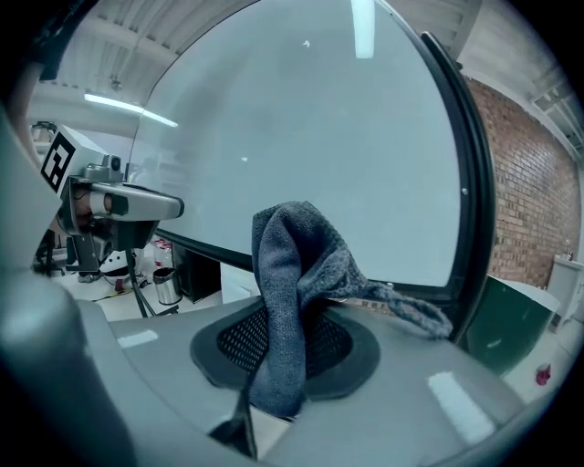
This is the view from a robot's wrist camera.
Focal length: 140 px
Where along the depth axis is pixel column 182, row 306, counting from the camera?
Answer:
Maybe 90.3 centimetres.
